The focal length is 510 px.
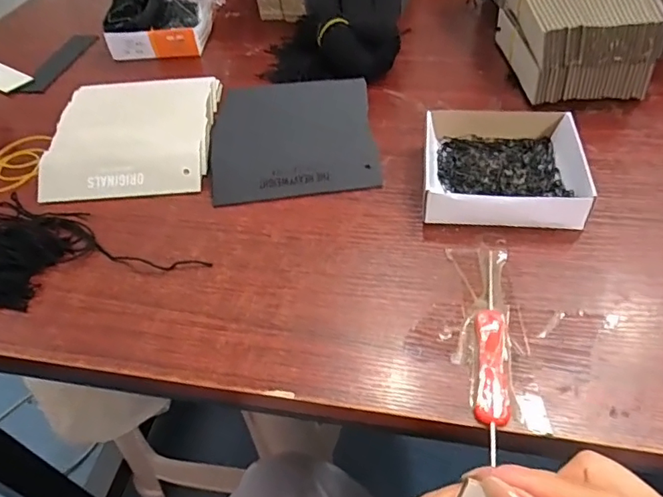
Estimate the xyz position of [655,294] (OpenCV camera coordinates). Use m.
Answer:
(0.183, 0.026, 0.288)

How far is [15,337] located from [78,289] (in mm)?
45

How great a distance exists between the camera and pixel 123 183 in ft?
1.292

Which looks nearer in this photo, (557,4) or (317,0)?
(557,4)

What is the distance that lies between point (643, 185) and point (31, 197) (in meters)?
0.451

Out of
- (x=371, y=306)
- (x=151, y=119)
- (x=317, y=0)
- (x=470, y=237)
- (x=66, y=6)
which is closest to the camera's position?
(x=371, y=306)

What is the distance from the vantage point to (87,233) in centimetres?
36.4

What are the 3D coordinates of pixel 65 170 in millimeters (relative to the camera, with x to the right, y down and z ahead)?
(-208, -61, 400)

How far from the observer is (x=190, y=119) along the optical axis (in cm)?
42.5

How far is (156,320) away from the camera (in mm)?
311

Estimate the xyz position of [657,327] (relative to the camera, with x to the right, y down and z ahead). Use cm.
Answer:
(17.3, 4.2, 27.2)

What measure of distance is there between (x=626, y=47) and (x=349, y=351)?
318mm

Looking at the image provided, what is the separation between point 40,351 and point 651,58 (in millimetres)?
475

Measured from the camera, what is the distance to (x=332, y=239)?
345 mm

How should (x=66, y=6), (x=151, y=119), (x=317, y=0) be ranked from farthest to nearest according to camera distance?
(x=66, y=6) > (x=317, y=0) > (x=151, y=119)

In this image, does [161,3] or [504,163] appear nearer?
[504,163]

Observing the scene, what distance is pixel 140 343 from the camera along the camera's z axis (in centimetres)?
30.1

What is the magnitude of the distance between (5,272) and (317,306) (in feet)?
0.684

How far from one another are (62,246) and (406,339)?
24.4cm

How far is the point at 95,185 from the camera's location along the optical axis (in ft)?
1.290

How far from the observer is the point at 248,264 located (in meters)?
0.335

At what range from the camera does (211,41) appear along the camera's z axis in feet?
1.923

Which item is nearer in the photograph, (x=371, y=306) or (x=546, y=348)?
(x=546, y=348)
